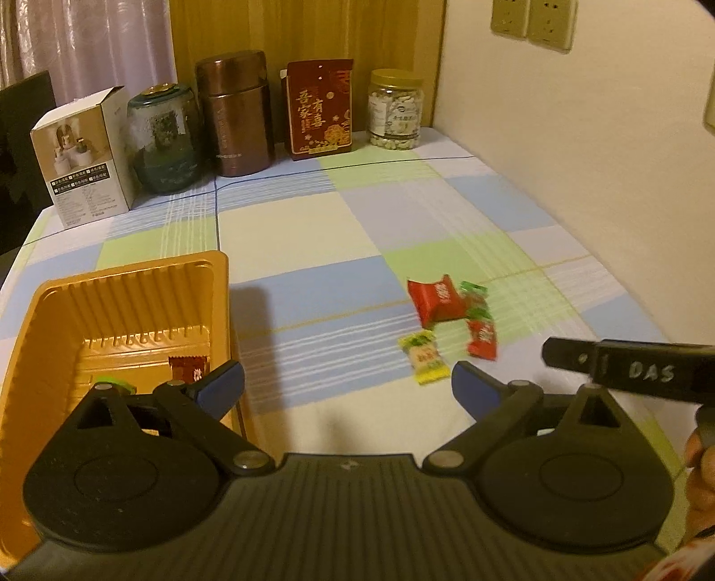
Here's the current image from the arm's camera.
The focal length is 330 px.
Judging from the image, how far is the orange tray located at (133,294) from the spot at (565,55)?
59.1 centimeters
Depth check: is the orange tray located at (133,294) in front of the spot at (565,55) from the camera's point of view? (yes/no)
yes
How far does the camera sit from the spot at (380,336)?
28.5 centimeters
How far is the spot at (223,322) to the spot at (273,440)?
9.2 centimeters
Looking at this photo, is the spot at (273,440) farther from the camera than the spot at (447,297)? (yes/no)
no
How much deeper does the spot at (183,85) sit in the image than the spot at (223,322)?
17.7 centimeters
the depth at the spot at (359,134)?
60.6 centimeters
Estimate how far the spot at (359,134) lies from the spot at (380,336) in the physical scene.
46.3 centimeters
